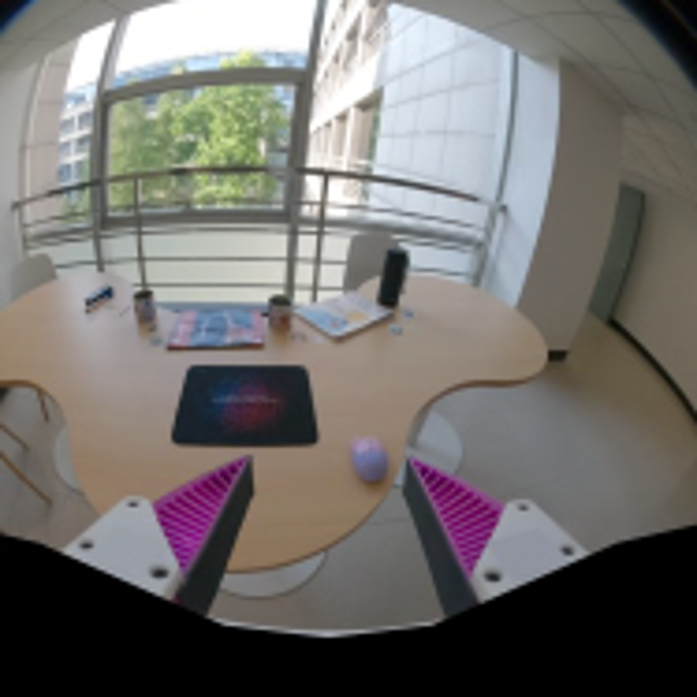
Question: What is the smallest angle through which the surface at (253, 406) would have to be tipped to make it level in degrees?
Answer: 1

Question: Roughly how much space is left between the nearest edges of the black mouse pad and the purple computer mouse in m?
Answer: 0.08

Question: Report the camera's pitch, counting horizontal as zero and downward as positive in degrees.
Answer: 33

